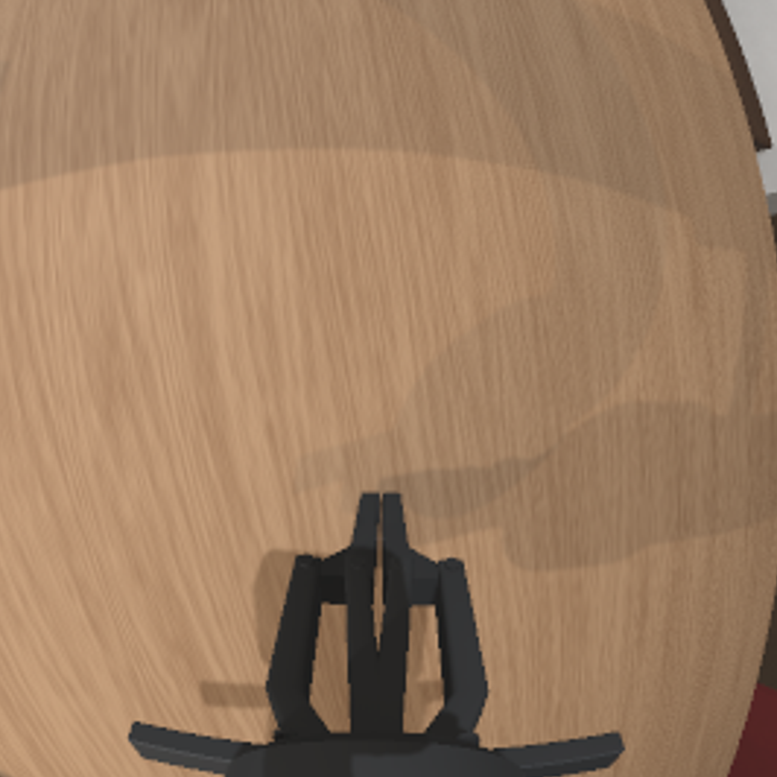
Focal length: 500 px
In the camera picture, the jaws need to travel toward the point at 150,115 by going up.
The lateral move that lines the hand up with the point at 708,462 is 22 centimeters to the right.
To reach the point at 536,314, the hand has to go right.
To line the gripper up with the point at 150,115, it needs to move 8 centimeters to the left.
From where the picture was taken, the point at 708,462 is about 29 centimeters away.
